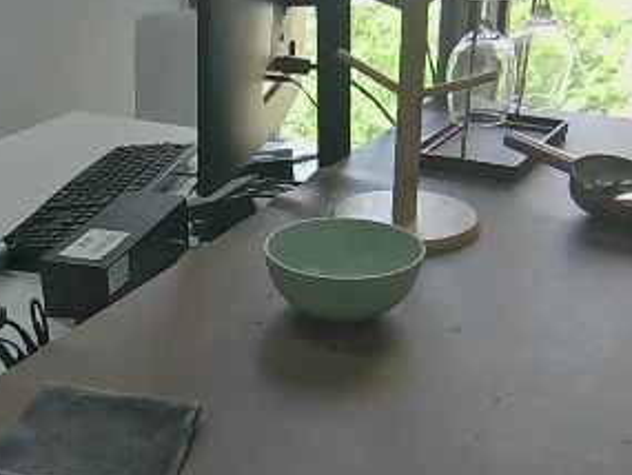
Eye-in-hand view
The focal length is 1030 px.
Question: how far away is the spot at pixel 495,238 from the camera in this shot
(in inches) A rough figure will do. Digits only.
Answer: 41

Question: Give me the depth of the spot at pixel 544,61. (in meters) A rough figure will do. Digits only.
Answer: 1.29

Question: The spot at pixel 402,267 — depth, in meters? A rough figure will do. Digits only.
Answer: 0.83

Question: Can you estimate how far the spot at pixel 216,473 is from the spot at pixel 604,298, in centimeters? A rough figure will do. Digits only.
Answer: 41

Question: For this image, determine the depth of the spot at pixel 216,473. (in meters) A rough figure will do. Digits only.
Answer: 0.66

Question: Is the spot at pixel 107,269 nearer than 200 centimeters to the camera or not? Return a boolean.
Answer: True

